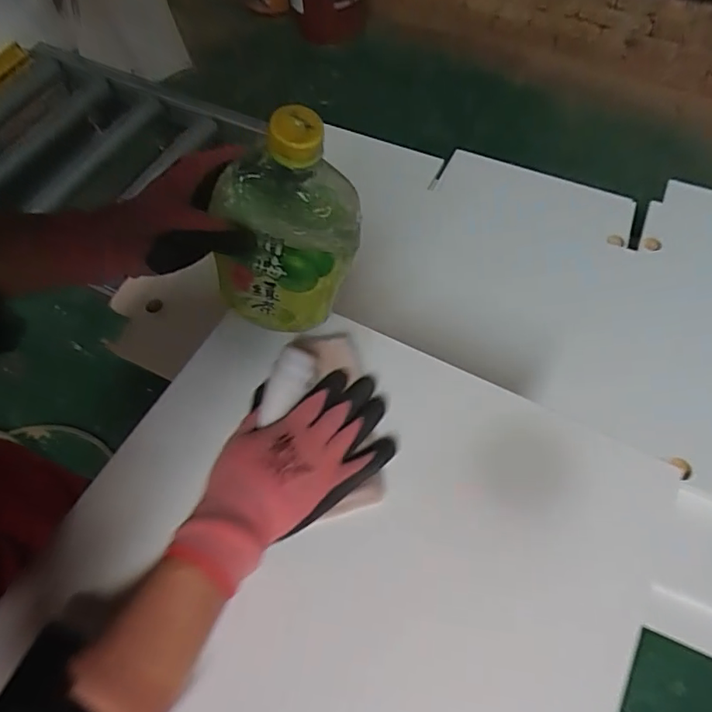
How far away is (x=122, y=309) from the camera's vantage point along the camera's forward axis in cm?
111.4

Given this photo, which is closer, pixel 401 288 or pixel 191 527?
pixel 191 527

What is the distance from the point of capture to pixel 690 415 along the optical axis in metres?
1.242

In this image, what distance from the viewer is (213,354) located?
0.477 meters

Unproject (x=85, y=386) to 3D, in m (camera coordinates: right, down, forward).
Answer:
(-0.748, 0.085, 1.466)

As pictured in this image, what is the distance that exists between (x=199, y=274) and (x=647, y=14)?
1.629 meters

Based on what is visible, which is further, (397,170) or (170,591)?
(397,170)

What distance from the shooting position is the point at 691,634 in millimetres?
741

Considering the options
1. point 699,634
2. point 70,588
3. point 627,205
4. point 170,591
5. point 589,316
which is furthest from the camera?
point 589,316

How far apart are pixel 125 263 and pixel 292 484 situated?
0.199m

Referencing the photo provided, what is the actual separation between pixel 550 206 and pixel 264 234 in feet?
3.178

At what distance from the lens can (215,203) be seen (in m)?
0.337

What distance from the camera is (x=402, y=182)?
123.0cm

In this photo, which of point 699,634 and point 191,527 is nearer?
point 191,527

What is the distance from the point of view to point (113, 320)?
4.798ft

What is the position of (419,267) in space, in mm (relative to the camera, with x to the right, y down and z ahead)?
(156, -215, 1295)

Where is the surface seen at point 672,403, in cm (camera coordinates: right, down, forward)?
(74.7, 11.2, 125.0)

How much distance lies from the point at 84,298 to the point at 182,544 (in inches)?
51.10

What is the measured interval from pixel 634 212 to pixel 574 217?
0.114 metres

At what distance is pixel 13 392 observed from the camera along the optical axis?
1437mm

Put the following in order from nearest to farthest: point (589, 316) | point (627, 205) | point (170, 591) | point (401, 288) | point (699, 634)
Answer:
point (170, 591), point (699, 634), point (627, 205), point (589, 316), point (401, 288)

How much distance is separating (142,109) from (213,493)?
1.605 metres

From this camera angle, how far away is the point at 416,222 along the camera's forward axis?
1.252 metres
